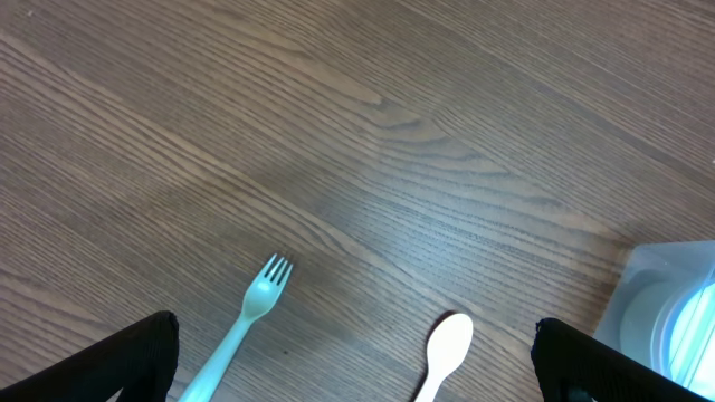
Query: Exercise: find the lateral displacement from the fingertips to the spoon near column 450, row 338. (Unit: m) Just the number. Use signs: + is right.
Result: 0.078
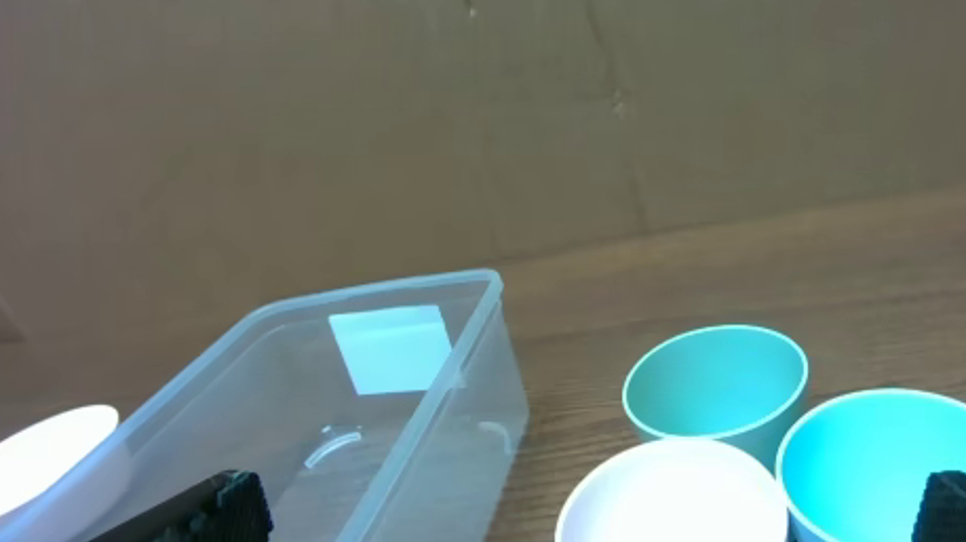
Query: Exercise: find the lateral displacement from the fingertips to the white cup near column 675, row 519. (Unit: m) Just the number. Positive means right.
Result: 0.032
